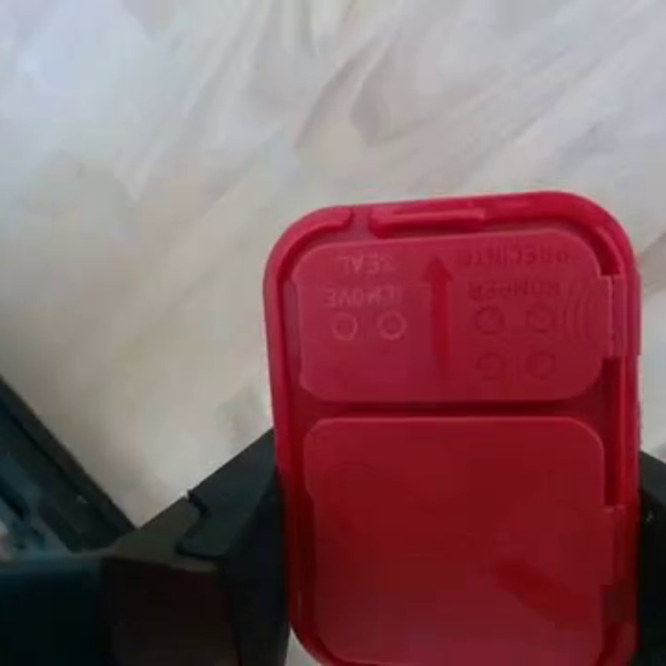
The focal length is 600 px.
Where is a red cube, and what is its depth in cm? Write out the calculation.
Location: (450, 426)
Edge pixels: (274, 429), (639, 429)
Size in pixels = 639 - 274 = 365 px
True size ≈ 4.5 cm
Distance from the camera = focal length × true size / size in pixels = 600 × 4.5 / 365 = 7.4 cm
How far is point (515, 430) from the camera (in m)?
0.073
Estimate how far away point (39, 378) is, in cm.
21.8
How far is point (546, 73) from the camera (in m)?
0.160
